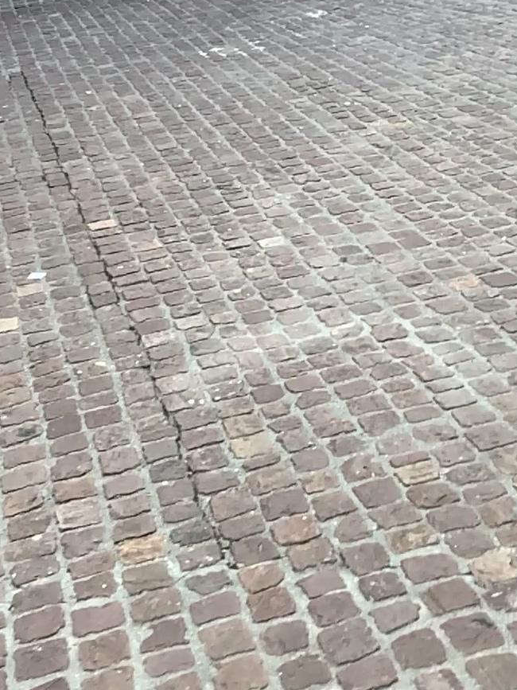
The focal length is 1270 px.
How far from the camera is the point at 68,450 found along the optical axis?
3123mm

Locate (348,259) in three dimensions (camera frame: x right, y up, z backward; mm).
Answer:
(288, 272, -4025)

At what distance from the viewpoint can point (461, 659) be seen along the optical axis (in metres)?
2.21

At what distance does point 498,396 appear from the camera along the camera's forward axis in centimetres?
308

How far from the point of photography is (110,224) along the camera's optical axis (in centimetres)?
463

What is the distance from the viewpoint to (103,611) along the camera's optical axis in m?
2.49

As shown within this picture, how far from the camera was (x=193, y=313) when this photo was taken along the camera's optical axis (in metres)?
3.79

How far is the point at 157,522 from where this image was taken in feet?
9.08

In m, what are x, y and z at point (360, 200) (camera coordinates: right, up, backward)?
(0.37, 0.52, -4.53)

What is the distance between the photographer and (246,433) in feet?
10.1

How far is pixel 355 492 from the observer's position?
2.77 m
